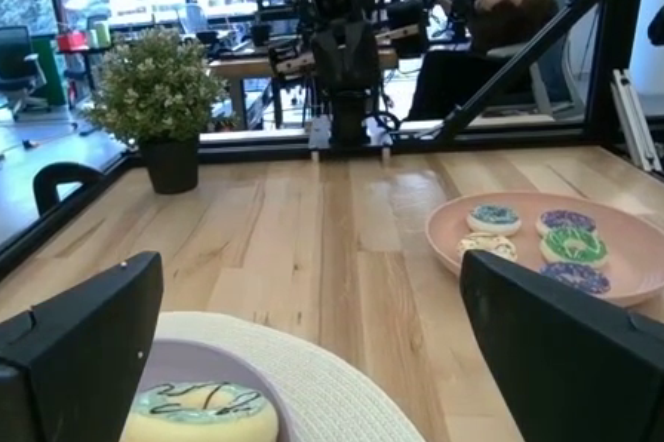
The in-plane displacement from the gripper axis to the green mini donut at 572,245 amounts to 242 mm to the right and 124 mm down.
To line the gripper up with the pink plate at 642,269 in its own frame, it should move 285 mm to the right and 132 mm down.
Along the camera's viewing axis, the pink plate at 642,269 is 379 mm out.
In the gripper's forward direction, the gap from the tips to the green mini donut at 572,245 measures 265 mm.
